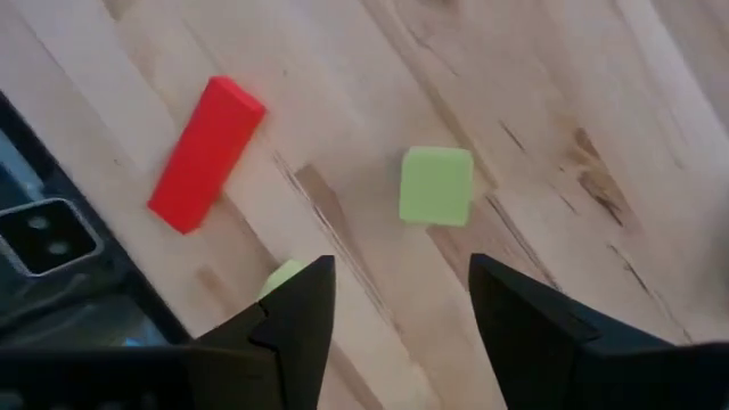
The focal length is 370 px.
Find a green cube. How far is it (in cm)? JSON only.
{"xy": [436, 186], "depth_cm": 15.6}
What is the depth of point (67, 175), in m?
0.242
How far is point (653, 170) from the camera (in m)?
0.164
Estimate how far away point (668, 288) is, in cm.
17.6
